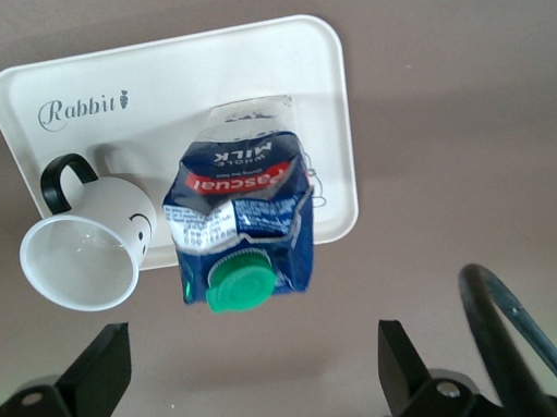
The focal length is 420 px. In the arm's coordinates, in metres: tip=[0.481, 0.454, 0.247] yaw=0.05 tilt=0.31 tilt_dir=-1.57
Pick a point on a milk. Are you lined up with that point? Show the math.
Milk: at (242, 228)
Spot straight below the gripper: (258, 273)
Error right in the image ≈ -0.007 m
Error up in the image ≈ 0.015 m
Image right, in the arm's axes = (cos(yaw), sin(yaw)) = (cos(0.05), sin(0.05)) = (0.999, 0.050)
Image up, in the arm's axes = (-sin(yaw), cos(yaw)) = (-0.050, 0.999)
Move = error right × image right + error up × image up = -0.007 × (0.999, 0.050) + 0.015 × (-0.050, 0.999) = (-0.008, 0.015) m
Goal = tip + move = (0.481, 0.454) + (-0.008, 0.015) = (0.473, 0.469) m
Length of the move = √((-0.008)² + 0.015²) = 0.017 m
Lined up (within 0.02 m)? 0.017 < 0.02, so yes
